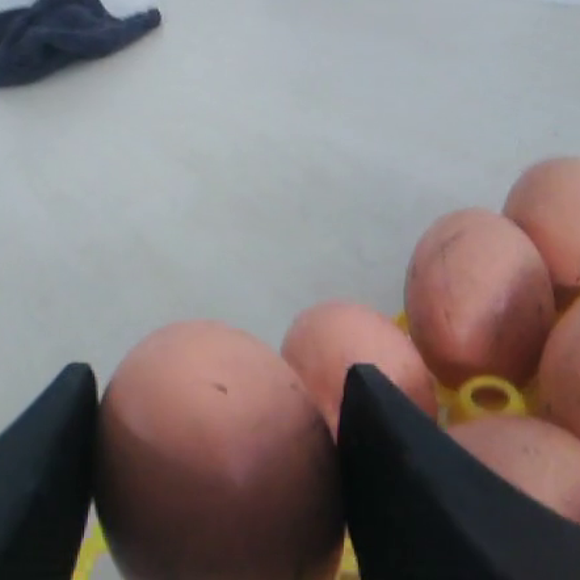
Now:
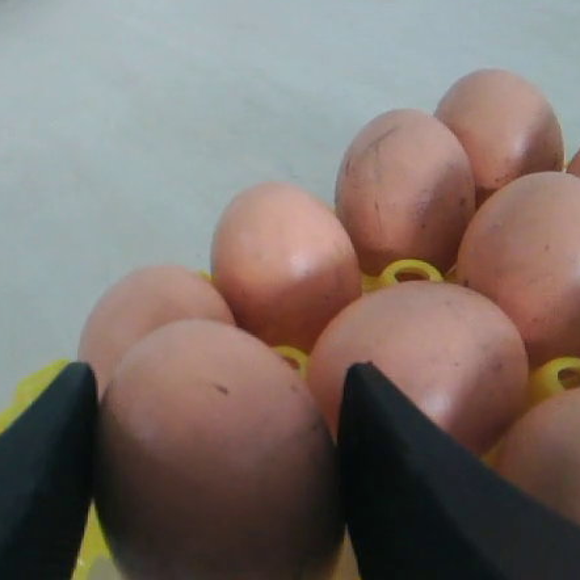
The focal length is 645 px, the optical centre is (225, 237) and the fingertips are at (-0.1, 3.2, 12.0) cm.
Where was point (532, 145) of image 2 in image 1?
out of view
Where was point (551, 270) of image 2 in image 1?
out of view
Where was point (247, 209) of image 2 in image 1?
[312, 328]
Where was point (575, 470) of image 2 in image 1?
out of view
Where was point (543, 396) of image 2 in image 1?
out of view
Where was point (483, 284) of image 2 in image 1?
[566, 414]
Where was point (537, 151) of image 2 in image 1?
out of view
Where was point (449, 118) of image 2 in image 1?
[519, 214]
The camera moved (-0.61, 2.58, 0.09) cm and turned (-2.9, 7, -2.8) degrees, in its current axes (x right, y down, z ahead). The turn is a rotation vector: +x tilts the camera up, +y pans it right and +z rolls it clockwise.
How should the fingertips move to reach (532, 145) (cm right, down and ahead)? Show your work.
In image 1: out of view, so can't triangulate
Estimated depth ≈ 21.1 cm
Right of the camera = (x − centre x) × depth / focal length = (532 − 225) × 21.1 / 645 = 10.0 cm
Down from the camera = (y − centre y) × depth / focal length = (145 − 237) × 21.1 / 645 = -3.0 cm
Offset = (right, down, depth) − fingertips = (10.0, -3.0, 21.1) − (-0.1, 3.2, 12.0) = (10.1, -6.2, 9.1) cm
Between the fingers? no
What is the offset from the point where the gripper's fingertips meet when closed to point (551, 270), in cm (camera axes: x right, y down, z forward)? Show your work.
In image 1: out of view, so can't triangulate
Estimated depth ≈ 16.0 cm
Right of the camera = (x − centre x) × depth / focal length = (551 − 225) × 16.0 / 645 = 8.1 cm
Down from the camera = (y − centre y) × depth / focal length = (270 − 237) × 16.0 / 645 = 0.8 cm
Offset = (right, down, depth) − fingertips = (8.1, 0.8, 16.0) − (-0.1, 3.2, 12.0) = (8.2, -2.4, 4.0) cm
Between the fingers? no
